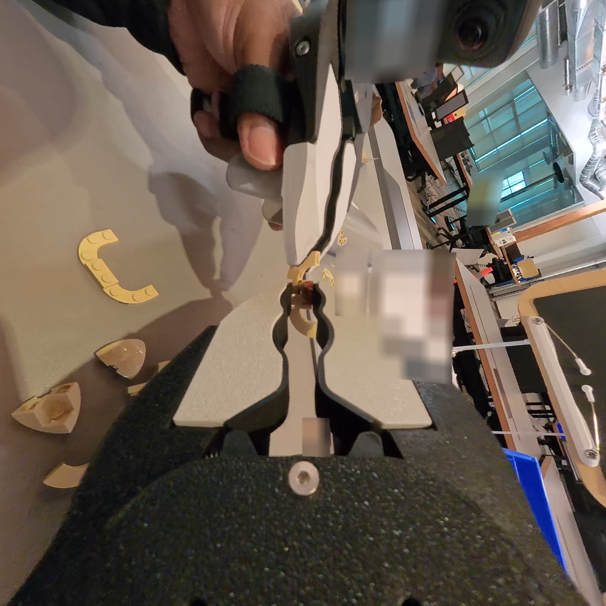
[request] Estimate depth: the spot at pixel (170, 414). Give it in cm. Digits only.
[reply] 6.4
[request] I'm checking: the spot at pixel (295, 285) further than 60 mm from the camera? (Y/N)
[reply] Y
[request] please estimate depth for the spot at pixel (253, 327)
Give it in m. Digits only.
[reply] 0.094
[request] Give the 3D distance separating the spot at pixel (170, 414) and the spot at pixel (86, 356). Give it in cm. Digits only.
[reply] 10.5
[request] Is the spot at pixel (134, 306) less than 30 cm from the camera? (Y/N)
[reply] Y
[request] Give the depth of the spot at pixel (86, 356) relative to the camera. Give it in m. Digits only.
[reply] 0.133
